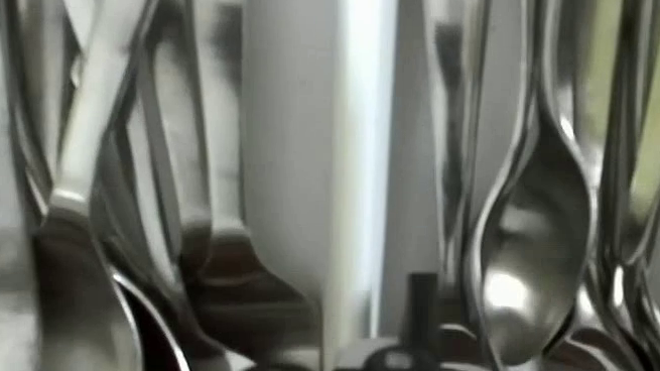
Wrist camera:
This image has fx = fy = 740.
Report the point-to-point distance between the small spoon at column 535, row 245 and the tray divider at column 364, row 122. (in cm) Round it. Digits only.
7
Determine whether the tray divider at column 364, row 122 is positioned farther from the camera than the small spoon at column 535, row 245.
No
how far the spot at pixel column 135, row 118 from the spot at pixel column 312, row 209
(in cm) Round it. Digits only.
5
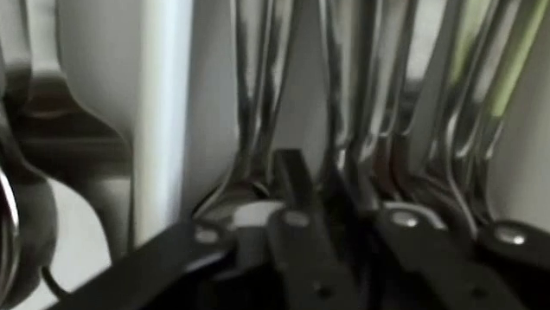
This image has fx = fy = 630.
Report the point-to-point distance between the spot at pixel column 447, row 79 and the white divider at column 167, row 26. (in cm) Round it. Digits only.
9
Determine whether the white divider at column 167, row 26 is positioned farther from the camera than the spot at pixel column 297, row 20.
No
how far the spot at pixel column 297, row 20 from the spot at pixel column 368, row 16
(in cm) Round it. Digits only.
2
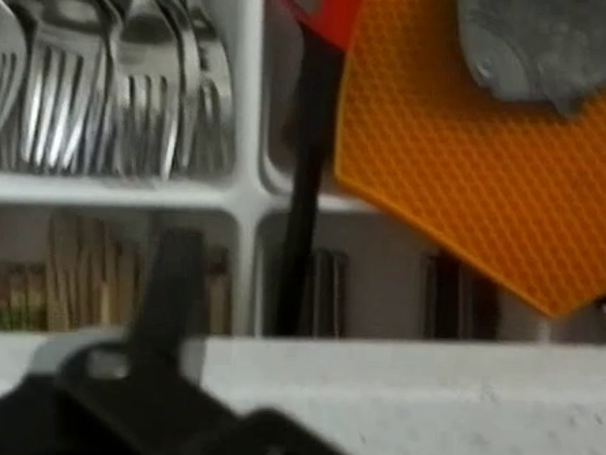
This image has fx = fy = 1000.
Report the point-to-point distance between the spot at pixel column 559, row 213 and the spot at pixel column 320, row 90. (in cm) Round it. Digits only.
10
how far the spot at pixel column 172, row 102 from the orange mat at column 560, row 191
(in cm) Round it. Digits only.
15
